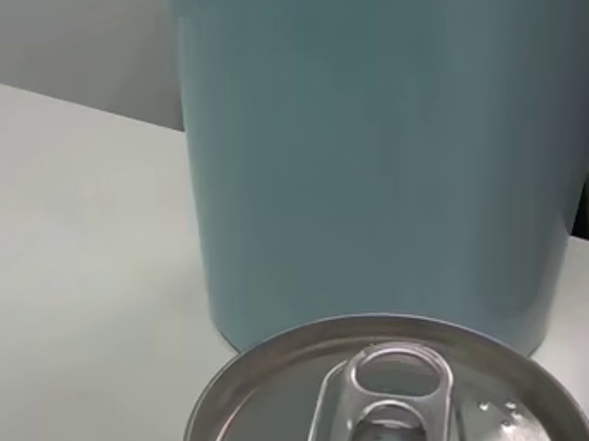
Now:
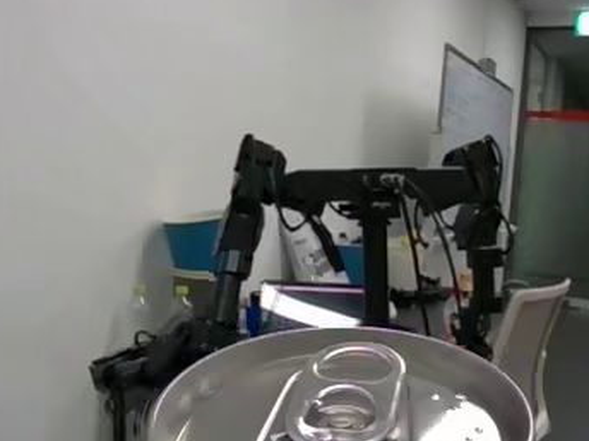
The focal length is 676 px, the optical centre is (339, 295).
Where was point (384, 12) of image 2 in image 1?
out of view
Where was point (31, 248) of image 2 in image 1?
out of view
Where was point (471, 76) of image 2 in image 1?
out of view
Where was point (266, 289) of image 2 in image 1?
out of view
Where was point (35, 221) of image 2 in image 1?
out of view
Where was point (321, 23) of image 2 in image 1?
out of view
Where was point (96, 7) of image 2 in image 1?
out of view
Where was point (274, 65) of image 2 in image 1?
out of view
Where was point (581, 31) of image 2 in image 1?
out of view
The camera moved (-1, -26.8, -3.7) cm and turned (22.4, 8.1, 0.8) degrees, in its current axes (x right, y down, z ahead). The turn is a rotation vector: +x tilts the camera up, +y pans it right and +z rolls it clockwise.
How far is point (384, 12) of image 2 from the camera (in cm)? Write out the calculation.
Same point in image 1: out of view, so can't triangulate
Estimated depth ≈ 318.7 cm
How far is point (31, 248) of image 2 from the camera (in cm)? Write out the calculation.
Same point in image 1: out of view, so can't triangulate
Estimated depth ≈ 150.6 cm
